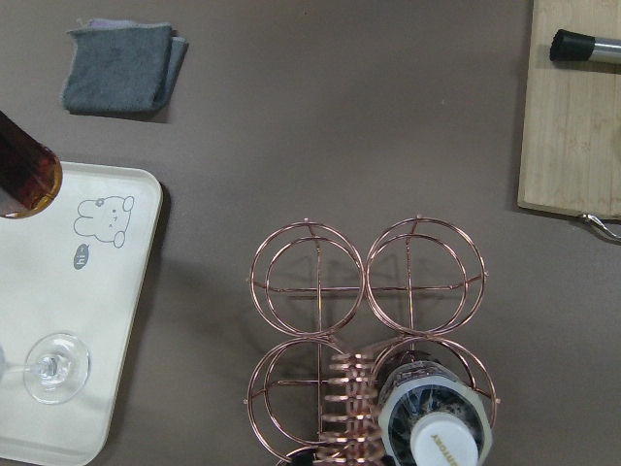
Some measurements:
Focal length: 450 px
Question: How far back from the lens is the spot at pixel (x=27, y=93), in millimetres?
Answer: 557 millimetres

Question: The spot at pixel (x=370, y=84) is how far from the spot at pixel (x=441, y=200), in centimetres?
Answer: 15.9 centimetres

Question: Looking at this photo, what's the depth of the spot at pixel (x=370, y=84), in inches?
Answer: 20.5 inches

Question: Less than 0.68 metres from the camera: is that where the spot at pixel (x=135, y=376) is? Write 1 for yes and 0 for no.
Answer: 1

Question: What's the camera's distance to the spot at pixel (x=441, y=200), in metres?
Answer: 0.478 metres

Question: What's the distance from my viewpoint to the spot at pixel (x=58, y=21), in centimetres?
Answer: 58.3 centimetres

